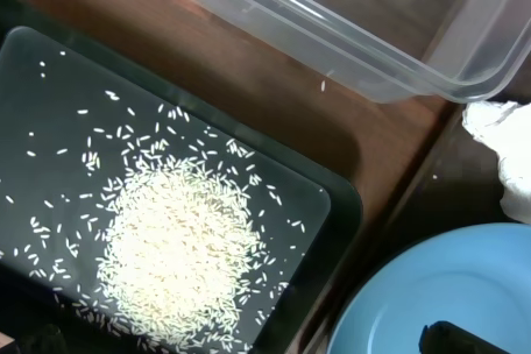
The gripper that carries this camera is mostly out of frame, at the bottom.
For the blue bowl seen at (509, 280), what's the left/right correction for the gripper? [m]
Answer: To be in line with the blue bowl seen at (509, 280), the fingertips should slide 0.185 m to the right.
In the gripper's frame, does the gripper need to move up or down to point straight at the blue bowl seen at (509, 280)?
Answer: In the gripper's own frame, the vertical direction toward the blue bowl seen at (509, 280) is down.
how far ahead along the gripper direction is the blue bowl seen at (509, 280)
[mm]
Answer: The remaining forward travel before the fingers are even with the blue bowl seen at (509, 280) is 140 mm.
